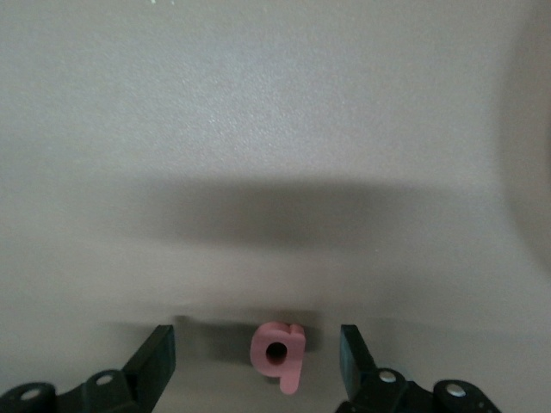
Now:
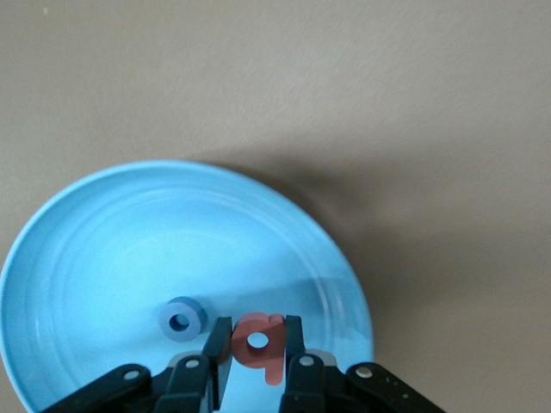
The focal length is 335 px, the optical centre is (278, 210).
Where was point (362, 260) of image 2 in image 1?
out of view
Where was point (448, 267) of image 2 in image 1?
out of view
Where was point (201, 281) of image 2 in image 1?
out of view
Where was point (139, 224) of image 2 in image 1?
out of view
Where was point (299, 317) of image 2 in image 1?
on the gripper
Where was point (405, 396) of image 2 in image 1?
on the gripper
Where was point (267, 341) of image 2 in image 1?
moved
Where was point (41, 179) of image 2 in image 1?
out of view
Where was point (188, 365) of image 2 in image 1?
on the gripper
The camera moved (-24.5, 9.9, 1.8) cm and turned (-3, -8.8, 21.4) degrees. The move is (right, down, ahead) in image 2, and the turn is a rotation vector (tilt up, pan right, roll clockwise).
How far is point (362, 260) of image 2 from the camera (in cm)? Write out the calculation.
In image 1: out of view, so can't triangulate
Estimated depth ≈ 18.1 cm
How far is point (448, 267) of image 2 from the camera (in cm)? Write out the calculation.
In image 1: out of view, so can't triangulate
Estimated depth ≈ 17.9 cm
